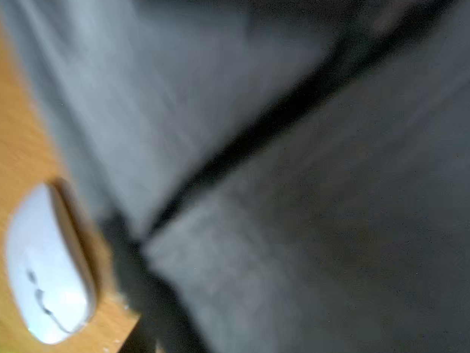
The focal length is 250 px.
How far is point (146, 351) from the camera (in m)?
0.077
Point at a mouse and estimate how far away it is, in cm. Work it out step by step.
Pixel: (50, 267)
Edge pixels: (26, 196), (68, 337)
Apparent span = √((68 - 26)² + (337 - 196)²) = 147 px
Physical span ≈ 10.7 cm
Distance from the camera = focal length · physical span / apparent span = 250 · 10.7 / 147 = 18.2 cm
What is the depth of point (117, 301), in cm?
17.3
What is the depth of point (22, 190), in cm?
23.5
